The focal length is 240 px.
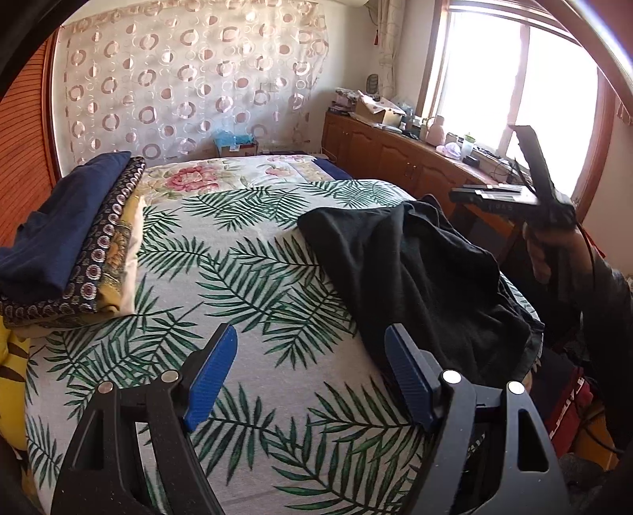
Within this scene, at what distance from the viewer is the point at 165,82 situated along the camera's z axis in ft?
3.719

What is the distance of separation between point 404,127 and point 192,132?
5.188 ft

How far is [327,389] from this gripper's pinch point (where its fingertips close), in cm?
7.5

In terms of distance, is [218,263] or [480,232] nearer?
[218,263]

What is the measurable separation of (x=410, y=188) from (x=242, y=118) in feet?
4.477

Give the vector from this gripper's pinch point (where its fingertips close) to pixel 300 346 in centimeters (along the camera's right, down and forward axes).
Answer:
(-0.8, 3.2, 6.8)

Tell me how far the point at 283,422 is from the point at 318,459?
3.8 cm

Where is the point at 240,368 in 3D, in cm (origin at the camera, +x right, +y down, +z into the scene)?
(-5.5, 7.9, 17.6)

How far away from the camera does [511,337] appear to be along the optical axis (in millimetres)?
198

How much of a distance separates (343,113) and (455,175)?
1.129 m

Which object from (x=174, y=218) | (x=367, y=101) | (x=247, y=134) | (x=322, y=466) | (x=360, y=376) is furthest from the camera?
(x=247, y=134)

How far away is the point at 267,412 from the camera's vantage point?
15.3 cm

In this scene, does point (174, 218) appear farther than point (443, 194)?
No

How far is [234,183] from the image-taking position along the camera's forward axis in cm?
99.8

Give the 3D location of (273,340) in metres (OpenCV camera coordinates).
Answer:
(-0.031, 0.062, 0.200)

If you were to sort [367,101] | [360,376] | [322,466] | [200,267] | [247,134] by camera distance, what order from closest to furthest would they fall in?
[322,466], [360,376], [200,267], [367,101], [247,134]

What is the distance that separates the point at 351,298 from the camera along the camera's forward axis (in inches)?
9.22

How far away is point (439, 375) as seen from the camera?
0.071 metres

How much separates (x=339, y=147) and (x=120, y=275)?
1.997 metres

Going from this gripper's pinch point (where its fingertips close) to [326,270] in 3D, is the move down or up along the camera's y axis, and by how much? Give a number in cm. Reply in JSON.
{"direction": "up", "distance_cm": 3.2}

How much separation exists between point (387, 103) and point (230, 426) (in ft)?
6.691

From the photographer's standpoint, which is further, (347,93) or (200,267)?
(347,93)

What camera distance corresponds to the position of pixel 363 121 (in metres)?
1.551

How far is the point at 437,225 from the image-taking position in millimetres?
353

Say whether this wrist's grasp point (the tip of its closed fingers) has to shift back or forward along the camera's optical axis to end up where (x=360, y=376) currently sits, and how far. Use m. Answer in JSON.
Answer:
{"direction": "forward", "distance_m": 0.054}

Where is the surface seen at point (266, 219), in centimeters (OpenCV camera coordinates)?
(-6.0, -6.6, 33.1)

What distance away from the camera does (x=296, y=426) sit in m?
0.148
